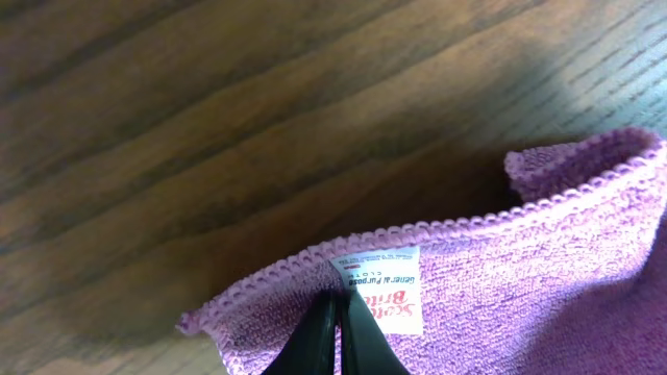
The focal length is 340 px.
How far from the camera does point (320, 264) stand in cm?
8.2

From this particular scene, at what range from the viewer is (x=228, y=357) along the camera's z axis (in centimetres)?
8.6

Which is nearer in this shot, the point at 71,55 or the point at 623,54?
the point at 71,55

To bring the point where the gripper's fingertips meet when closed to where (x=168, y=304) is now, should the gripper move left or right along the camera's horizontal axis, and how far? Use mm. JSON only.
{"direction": "left", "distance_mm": 41}

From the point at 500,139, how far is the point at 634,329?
7.9 centimetres

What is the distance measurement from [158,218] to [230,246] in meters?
0.018

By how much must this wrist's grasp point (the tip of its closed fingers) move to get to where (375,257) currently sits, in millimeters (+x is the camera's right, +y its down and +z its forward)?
(11, -16, -11)

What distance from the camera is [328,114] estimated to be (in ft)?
0.266

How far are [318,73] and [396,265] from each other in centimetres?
5.1

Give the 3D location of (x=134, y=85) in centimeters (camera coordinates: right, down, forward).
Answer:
(-4.2, -2.2, 7.1)

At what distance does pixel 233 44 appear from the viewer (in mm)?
73

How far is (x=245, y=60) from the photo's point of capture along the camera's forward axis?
7.4 cm

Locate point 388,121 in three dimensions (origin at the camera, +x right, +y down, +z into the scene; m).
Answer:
(0.013, -0.017, 0.085)

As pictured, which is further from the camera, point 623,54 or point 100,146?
point 623,54

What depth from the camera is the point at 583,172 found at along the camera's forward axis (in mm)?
84

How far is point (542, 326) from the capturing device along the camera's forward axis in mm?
105

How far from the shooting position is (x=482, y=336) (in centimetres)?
10.0

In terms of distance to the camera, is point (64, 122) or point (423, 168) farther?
point (423, 168)

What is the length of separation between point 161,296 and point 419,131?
0.078m

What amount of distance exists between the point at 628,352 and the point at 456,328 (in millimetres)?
62

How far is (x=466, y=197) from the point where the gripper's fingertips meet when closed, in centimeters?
4.9

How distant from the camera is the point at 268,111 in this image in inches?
3.06

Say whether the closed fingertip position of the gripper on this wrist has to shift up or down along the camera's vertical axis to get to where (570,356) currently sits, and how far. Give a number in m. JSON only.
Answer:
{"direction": "down", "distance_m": 0.022}

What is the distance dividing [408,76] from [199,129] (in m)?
0.051

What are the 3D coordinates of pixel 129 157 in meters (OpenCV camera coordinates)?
(-0.045, -0.007, 0.074)
